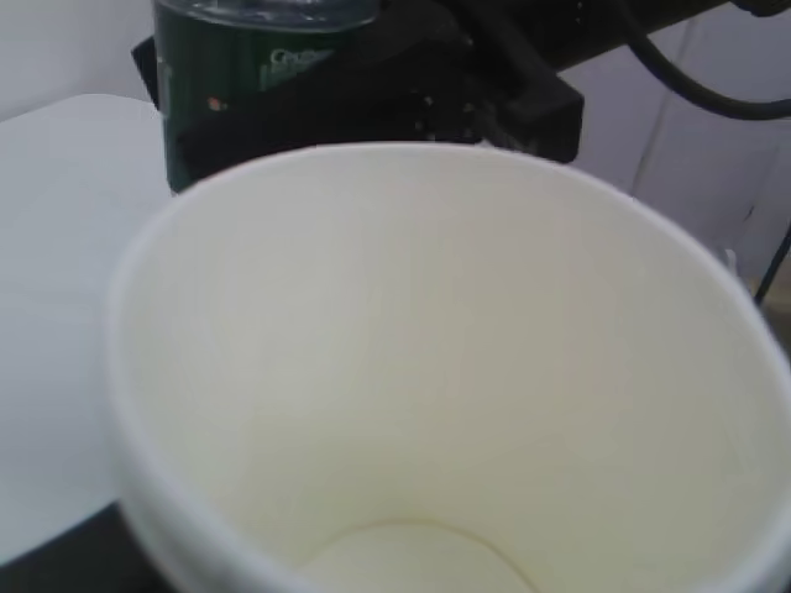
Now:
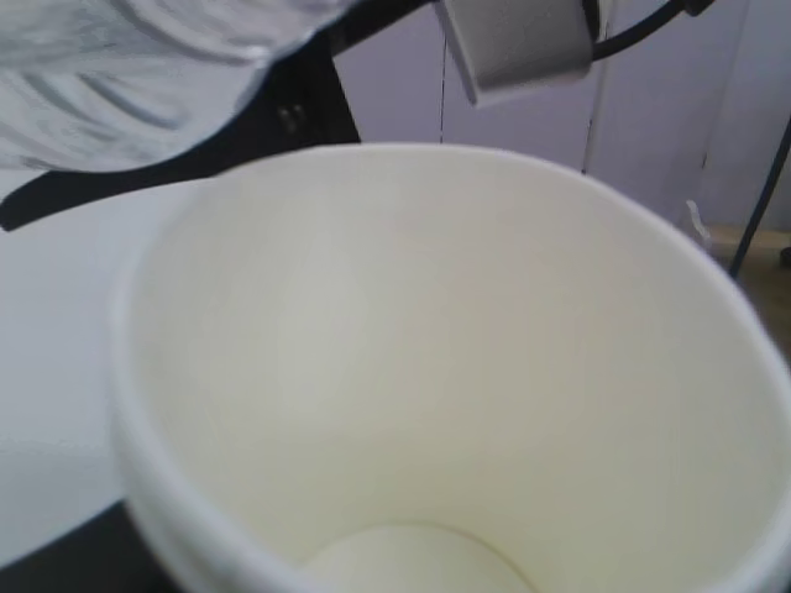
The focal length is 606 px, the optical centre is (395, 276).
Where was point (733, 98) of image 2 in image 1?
[789, 153]
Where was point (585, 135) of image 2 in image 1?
[635, 167]
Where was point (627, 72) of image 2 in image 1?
[687, 111]
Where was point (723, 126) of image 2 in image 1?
[775, 180]
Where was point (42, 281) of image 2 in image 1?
[140, 200]
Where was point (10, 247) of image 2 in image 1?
[110, 168]
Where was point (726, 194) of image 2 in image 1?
[767, 248]
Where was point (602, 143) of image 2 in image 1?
[651, 178]
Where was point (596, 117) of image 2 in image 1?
[649, 152]
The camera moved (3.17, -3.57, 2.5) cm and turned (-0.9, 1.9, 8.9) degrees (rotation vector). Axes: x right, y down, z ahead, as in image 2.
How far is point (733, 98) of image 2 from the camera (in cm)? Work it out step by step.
In image 1: (789, 153)
Lens distortion: small
With the camera's turn undone = (789, 153) rotated by (0.9, -1.9, -8.9) degrees = (739, 89)
Disparity in y = 89 - 98 = -9 px, too small to triangulate
Depth ≈ 179.7 cm
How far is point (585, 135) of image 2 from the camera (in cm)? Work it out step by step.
In image 1: (635, 167)
Lens distortion: small
With the camera's turn undone = (635, 167) rotated by (0.9, -1.9, -8.9) degrees = (593, 125)
Disparity in y = 125 - 135 = -10 px
Pixels from centre = 125 - 276 = -151 px
Depth = (focal length · move down - pixels from centre · move ahead) / disparity = (606 · (-3.57) - (-151) · 2.5) / (-10) = (-2163.42 - (-377.5)) / (-10) = -1785.92 / (-10) = 178.6 cm
